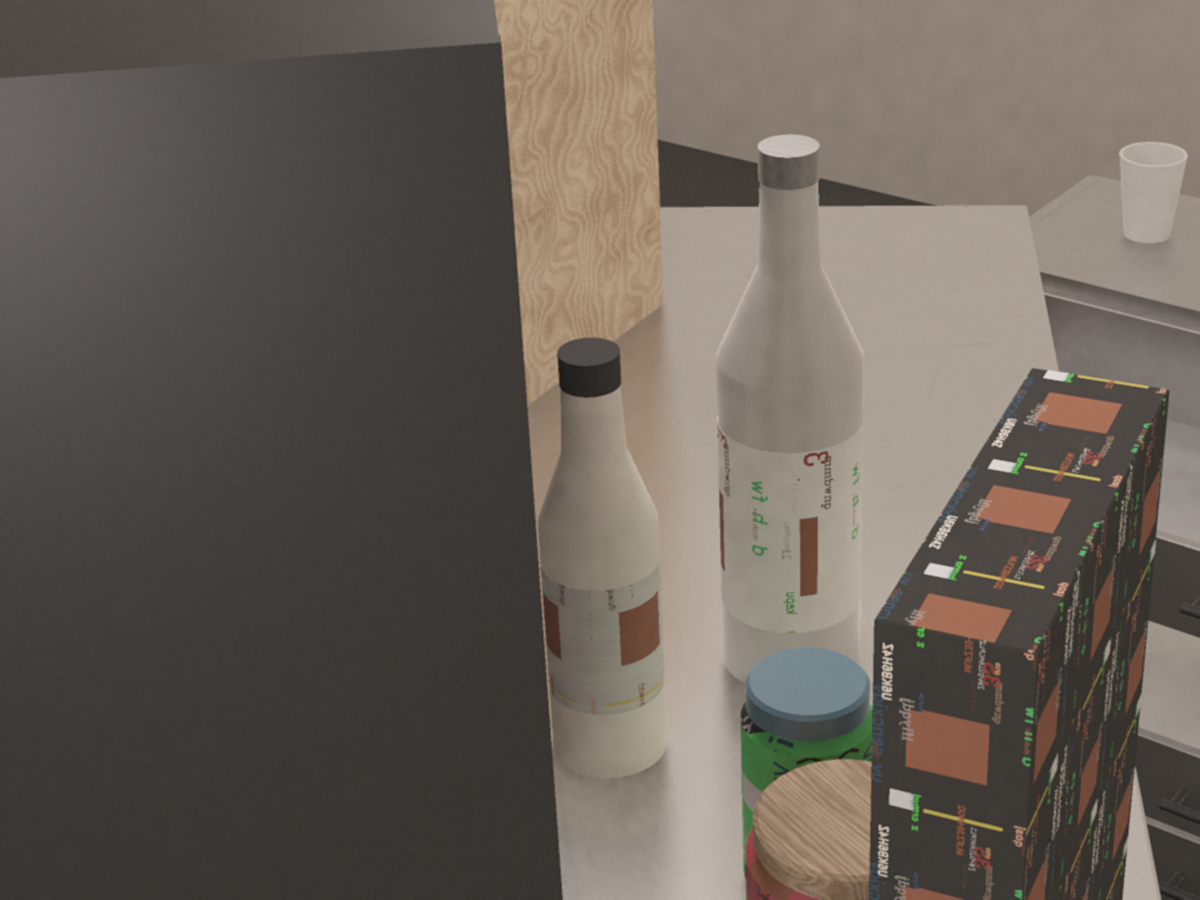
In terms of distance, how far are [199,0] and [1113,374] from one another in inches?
64.86

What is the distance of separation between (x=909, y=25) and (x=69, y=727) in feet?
10.39

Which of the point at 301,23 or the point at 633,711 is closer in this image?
the point at 301,23

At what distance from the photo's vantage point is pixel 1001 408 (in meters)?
1.44

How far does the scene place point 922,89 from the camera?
375.1 centimetres

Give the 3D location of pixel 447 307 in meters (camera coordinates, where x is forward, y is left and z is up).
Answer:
(0.674, 0.047, 0.044)

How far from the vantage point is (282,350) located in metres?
0.68

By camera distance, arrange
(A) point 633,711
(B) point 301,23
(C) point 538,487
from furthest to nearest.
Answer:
1. (C) point 538,487
2. (A) point 633,711
3. (B) point 301,23

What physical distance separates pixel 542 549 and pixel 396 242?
42.5cm

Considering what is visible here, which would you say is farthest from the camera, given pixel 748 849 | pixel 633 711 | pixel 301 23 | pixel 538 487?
pixel 538 487

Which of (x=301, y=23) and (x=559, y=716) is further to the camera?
(x=559, y=716)

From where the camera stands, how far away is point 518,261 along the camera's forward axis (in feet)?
4.67

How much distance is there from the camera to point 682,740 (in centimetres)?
114.1

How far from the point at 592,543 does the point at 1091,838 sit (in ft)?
0.96

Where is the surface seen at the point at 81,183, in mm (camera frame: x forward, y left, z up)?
(644, 154, 79)

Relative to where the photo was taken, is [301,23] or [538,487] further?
[538,487]

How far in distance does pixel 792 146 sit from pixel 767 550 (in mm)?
214

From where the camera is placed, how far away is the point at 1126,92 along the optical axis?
11.511 ft

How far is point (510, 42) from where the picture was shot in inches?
53.50

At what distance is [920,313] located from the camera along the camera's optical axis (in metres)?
1.57

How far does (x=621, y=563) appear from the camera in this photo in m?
1.05

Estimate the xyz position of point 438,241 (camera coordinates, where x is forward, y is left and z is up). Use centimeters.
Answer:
(66.3, 4.9, 6.4)

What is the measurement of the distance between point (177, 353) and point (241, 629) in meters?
0.10
